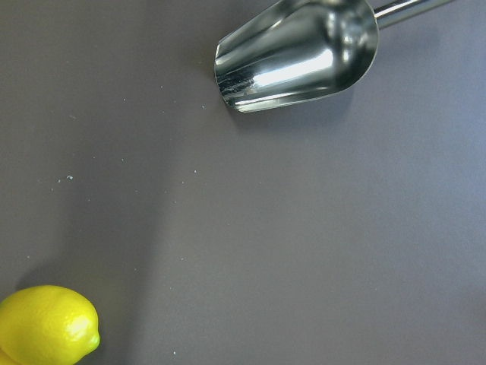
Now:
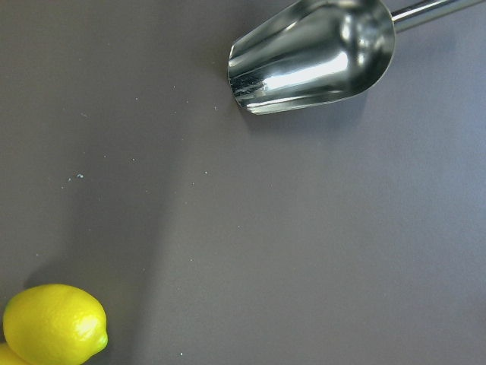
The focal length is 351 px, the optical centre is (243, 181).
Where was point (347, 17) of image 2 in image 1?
[331, 15]
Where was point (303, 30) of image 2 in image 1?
[288, 27]
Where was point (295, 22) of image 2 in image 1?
[281, 20]
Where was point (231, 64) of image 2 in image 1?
[217, 62]
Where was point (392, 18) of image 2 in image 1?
[374, 15]
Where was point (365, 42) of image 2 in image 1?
[349, 39]
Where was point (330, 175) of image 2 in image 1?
[319, 171]
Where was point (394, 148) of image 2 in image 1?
[381, 144]
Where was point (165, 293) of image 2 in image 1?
[157, 292]
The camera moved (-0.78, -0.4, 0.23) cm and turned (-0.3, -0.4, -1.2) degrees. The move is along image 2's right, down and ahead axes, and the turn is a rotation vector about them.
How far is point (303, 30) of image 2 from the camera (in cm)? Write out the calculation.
Match in image 1: (288, 27)
Lens distortion: small
Without the rotation = (288, 27) rotated by (0.3, 0.4, 1.2) degrees = (294, 26)
Disparity in x = 294 - 303 = -9 px, too small to triangulate
Depth by eye ≈ 31.2 cm
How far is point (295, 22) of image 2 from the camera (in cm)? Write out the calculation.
Match in image 1: (281, 20)
Lens distortion: small
Without the rotation = (281, 20) rotated by (0.3, 0.4, 1.2) degrees = (287, 18)
Disparity in x = 287 - 295 = -8 px, too small to triangulate
Depth by eye ≈ 31.1 cm
